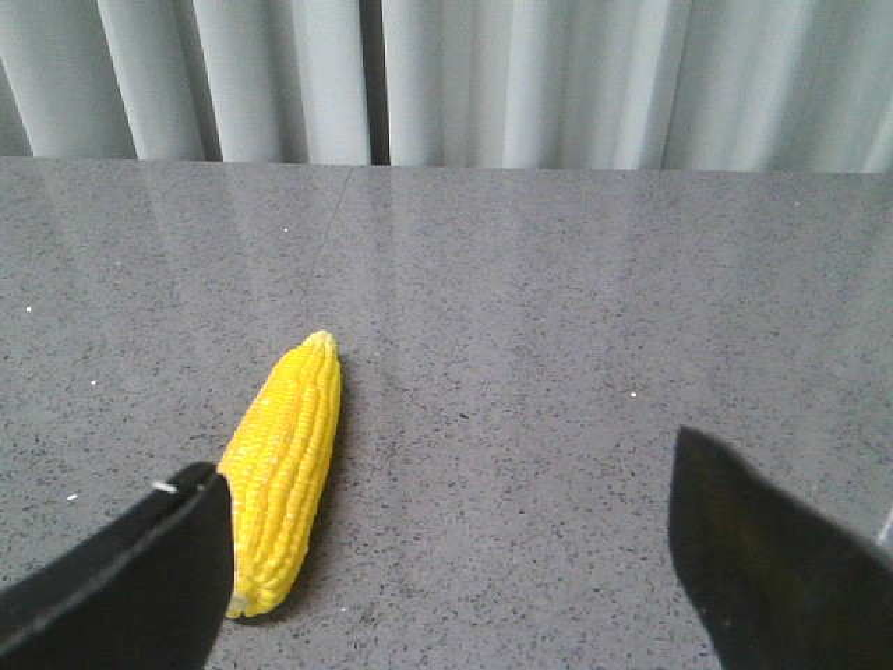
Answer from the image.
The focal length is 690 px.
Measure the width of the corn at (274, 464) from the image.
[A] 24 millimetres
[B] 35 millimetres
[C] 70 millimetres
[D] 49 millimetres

[D] 49 millimetres

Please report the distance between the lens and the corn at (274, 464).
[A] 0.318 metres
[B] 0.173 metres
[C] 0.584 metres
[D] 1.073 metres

[A] 0.318 metres

